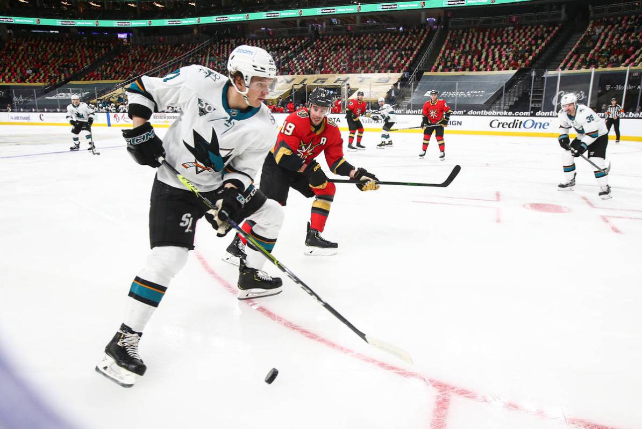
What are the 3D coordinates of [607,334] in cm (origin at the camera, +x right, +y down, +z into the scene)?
(142, 59, 212)

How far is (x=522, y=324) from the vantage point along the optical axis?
2.23 meters

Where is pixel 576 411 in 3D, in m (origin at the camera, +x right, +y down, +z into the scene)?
(0.94, 0.73, 1.59)

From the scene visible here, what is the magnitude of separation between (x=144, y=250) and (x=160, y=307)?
1138 mm

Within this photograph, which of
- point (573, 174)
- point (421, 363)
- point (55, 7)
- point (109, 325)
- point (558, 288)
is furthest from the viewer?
point (55, 7)

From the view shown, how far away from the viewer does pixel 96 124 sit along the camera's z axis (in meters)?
17.2

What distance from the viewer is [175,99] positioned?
1925 mm

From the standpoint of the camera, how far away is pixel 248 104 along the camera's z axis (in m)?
1.96

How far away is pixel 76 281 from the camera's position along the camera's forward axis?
273 cm

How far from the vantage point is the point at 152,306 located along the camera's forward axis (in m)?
1.78

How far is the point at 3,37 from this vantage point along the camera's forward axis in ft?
91.9

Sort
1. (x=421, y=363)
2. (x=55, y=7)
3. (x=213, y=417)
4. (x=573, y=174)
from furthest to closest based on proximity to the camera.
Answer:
(x=55, y=7) → (x=573, y=174) → (x=421, y=363) → (x=213, y=417)

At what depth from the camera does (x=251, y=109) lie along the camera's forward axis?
199cm

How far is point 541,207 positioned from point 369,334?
3.48 meters

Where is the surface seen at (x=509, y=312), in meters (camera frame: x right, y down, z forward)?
(1.03, 0.54, 2.35)

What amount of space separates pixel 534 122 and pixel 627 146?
2644mm

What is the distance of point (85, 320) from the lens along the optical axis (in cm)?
223

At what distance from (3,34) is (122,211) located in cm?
3237

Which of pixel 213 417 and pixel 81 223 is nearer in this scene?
pixel 213 417

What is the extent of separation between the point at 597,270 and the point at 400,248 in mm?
1367

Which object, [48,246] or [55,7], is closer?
[48,246]

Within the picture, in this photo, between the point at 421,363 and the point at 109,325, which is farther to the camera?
the point at 109,325

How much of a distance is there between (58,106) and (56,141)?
27.5ft
